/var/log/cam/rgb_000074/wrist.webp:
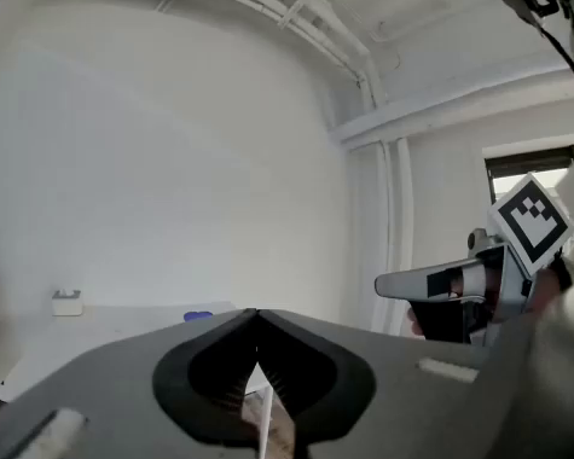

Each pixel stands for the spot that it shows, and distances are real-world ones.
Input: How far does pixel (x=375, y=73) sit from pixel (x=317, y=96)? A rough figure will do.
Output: 2 feet.
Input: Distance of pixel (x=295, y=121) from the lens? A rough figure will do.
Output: 4 feet.
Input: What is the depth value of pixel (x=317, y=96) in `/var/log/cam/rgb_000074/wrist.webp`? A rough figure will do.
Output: 5 feet.
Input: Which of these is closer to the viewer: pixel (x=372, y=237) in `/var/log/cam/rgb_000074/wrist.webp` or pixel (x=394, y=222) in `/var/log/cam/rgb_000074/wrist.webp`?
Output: Pixel (x=394, y=222) in `/var/log/cam/rgb_000074/wrist.webp`.
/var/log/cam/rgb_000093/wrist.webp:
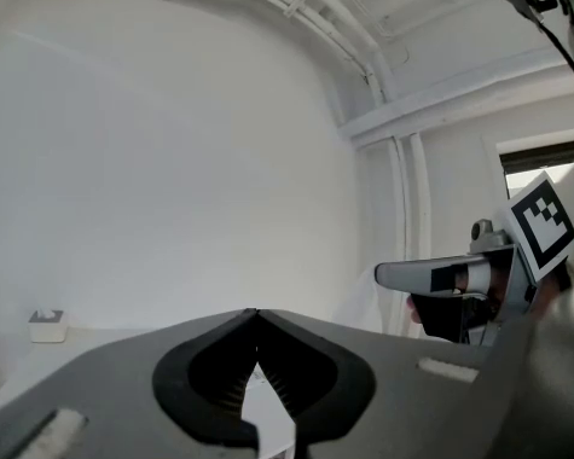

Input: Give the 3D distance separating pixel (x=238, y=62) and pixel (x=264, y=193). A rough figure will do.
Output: 3 feet.
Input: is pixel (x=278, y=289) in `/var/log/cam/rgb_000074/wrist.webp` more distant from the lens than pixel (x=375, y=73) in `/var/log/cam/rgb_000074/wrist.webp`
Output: No.
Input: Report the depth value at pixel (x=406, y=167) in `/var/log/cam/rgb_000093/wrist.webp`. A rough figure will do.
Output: 4 feet.
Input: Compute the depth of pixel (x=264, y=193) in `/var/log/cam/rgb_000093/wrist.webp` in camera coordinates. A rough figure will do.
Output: 3 feet.
